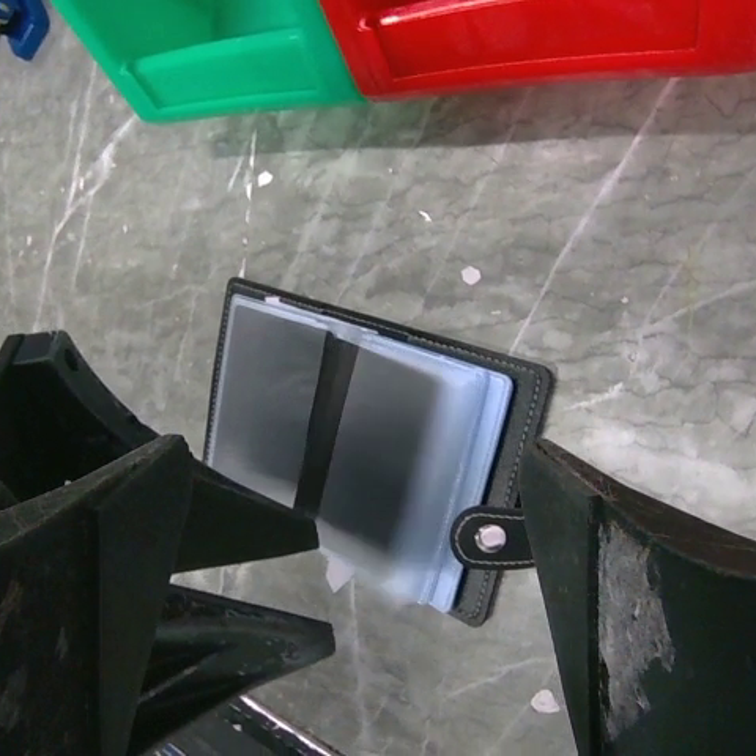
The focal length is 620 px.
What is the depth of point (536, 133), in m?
0.211
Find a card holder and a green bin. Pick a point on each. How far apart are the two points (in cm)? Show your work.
Card holder: pixel (378, 426), depth ≈ 25.1 cm
Green bin: pixel (186, 59), depth ≈ 23.7 cm
Difference in the image plane ≈ 16.1 cm
Depth difference = 25.1 - 23.7 = 1.4 cm
Straight-line distance = √(difference in the image plane² + depth difference²) = √(16.1² + 1.4²) = 16.2 cm
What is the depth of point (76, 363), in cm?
19.5
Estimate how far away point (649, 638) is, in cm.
7.6
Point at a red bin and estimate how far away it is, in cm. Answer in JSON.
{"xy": [418, 48], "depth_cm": 18.9}
